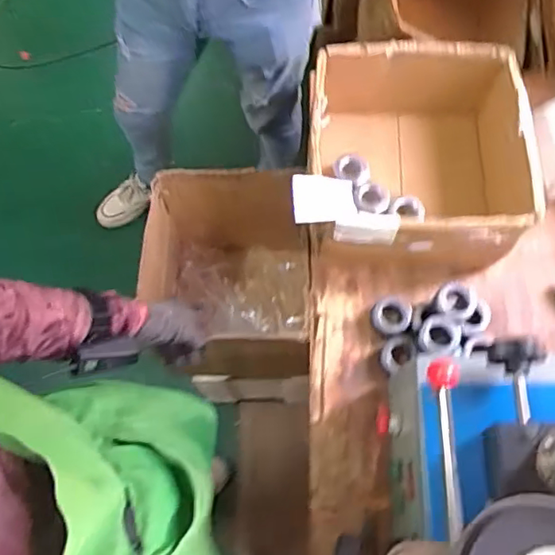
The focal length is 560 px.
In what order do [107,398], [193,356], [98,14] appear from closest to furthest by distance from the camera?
[107,398], [193,356], [98,14]

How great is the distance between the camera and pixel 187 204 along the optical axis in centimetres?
111.4

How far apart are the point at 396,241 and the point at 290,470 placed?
77.3 cm

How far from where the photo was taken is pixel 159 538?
0.519 meters

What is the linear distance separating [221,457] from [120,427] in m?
0.883

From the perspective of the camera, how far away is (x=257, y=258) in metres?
1.270

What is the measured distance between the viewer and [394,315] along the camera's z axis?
0.894 m

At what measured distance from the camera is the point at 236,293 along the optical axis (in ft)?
4.026

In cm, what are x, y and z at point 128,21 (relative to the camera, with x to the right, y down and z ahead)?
(-26.7, -45.8, 100.9)

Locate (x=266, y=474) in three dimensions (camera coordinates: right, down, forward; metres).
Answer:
(-0.026, 0.483, 1.382)

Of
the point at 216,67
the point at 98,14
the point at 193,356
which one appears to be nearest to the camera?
the point at 193,356

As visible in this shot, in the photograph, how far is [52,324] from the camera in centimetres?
56.4

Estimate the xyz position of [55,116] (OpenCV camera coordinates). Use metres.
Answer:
(-0.726, -0.526, 1.838)

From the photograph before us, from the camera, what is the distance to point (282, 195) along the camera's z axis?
1064 mm

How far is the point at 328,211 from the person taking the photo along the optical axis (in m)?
0.796

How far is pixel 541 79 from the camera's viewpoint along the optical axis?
1122 mm

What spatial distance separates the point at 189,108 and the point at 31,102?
25.14 inches

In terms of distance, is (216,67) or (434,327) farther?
(216,67)

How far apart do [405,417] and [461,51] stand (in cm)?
58.9

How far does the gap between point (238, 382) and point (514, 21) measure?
3.785 ft

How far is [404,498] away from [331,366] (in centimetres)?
23.4

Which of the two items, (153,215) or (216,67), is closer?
(153,215)
